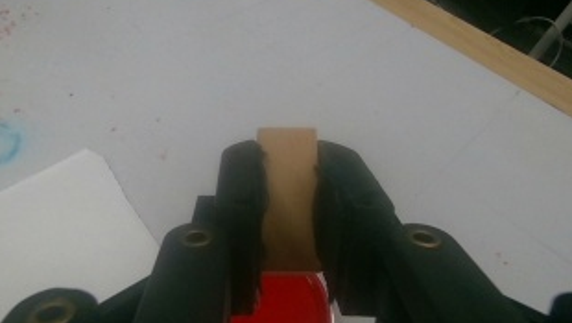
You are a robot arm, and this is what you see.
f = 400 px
Question: What distance is the spot at (x=148, y=63) from the camera at (cm)? Reply in plain English.
Answer: Depth: 33cm.

Question: What distance is the spot at (x=237, y=283) from the camera at (cm)? Reply in plain English.
Answer: Depth: 8cm.

Question: What distance is the spot at (x=279, y=71) from the camera at (cm)? Reply in plain English.
Answer: Depth: 35cm.

Question: What distance is the spot at (x=318, y=161) from the camera at (cm)? Reply in plain English.
Answer: Depth: 10cm.

Question: What distance is the spot at (x=417, y=172) from the camera at (cm)? Reply in plain English.
Answer: Depth: 30cm.

